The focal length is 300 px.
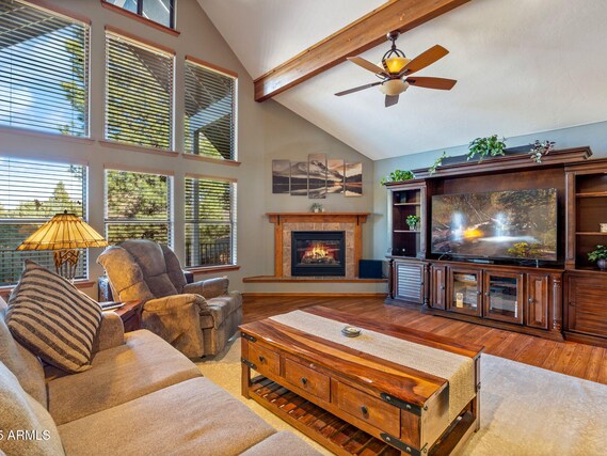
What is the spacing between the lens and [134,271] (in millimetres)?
2882

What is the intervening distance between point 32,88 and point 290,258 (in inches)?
160

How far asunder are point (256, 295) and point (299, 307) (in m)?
0.93

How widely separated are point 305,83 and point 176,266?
322cm

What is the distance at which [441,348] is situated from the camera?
5.93ft

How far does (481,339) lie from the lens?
11.0ft

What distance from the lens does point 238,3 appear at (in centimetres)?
419

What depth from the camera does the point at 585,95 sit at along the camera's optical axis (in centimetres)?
322

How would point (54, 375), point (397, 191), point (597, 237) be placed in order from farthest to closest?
1. point (397, 191)
2. point (597, 237)
3. point (54, 375)

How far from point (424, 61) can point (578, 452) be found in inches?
112

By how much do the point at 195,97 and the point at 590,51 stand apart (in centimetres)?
481

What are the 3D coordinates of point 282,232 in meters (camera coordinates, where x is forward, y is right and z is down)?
(5.57, -0.38, 0.08)

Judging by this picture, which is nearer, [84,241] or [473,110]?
[84,241]

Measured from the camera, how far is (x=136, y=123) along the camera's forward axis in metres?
4.13

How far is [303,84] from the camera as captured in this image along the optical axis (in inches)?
184

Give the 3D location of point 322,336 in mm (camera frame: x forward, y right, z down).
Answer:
(2016, 131, 724)

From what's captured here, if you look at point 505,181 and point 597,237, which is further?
point 505,181

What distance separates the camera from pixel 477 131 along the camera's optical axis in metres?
4.30

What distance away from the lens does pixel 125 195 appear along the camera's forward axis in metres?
4.04

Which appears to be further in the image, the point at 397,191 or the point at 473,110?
the point at 397,191

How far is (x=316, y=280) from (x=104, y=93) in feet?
13.2

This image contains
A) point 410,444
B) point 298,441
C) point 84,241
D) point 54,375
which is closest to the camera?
point 298,441

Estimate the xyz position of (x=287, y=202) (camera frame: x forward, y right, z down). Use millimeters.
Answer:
(5648, -288, -474)
